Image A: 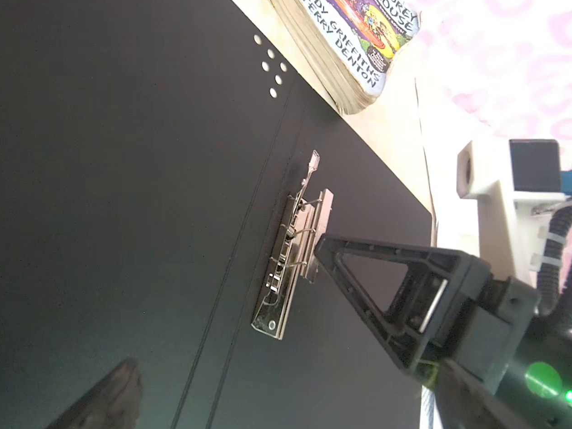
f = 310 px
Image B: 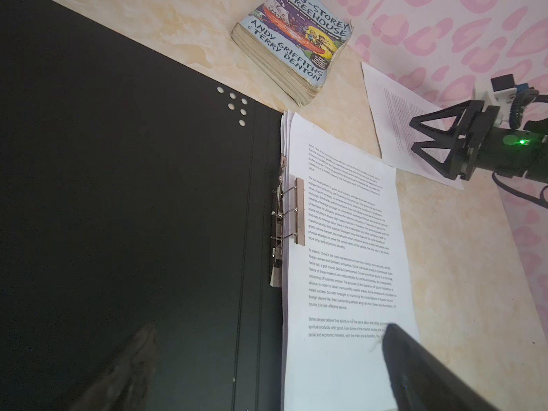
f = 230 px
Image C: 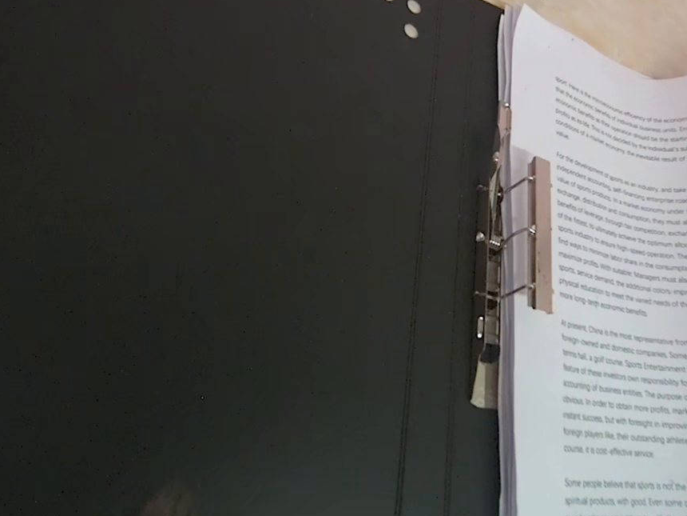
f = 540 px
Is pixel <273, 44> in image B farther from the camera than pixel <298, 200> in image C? yes
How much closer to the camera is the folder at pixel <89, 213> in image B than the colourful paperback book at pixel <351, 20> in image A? 13.4 cm
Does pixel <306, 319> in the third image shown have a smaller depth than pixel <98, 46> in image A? no
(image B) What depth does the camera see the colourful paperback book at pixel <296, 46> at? 31.9 cm
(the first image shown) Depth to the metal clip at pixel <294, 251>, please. 23.2 cm
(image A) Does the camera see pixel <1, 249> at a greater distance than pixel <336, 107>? no
